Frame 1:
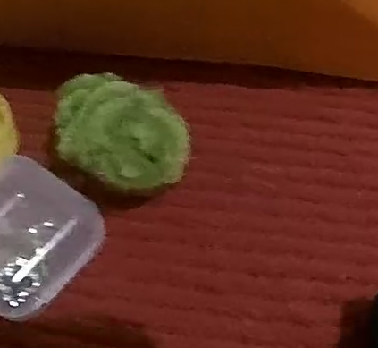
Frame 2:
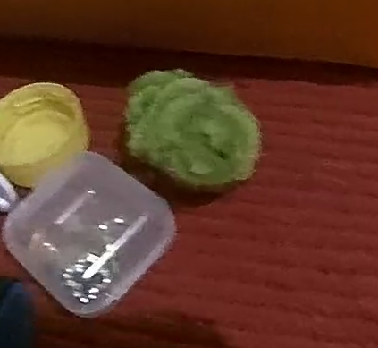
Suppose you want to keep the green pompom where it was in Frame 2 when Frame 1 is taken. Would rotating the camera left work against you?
no
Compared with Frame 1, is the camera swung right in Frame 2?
no
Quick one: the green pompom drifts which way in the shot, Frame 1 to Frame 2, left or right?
right
